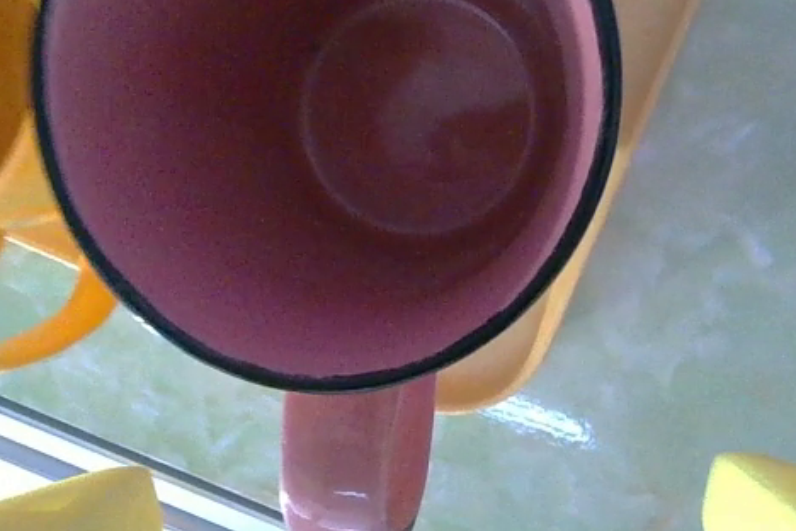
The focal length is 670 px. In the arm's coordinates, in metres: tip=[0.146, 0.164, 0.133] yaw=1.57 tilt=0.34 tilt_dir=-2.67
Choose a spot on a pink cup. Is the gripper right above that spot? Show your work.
Pink cup: pixel (325, 48)
Going straight down, the gripper lands at: (489, 293)
Offset right in the image ≈ -0.047 m
Offset up in the image ≈ 0.078 m
Image right, in the arm's axes = (cos(yaw), sin(yaw)) = (cos(1.57), sin(1.57)) = (0.001, 1.000)
Image up, in the arm's axes = (-sin(yaw), cos(yaw)) = (-1.000, 0.001)
Move = offset right * image right + offset up * image up = -0.047 * (0.001, 1.000) + 0.078 * (-1.000, 0.001) = (-0.078, -0.047) m
Goal = tip + move = (0.146, 0.164) + (-0.078, -0.047) = (0.068, 0.117) m
Length of the move = sqrt((-0.078)^2 + (-0.047)^2) = 0.091 m
Lined up (within 0.02 m)? 0.091 >= 0.02, so no
